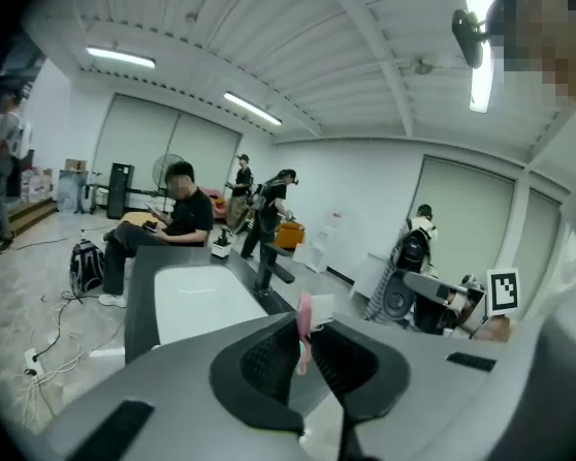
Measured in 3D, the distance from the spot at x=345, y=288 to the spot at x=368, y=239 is 3.1 feet.
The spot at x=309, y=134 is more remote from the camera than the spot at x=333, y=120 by 2.7 feet.
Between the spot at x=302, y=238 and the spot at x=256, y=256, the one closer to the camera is the spot at x=256, y=256.
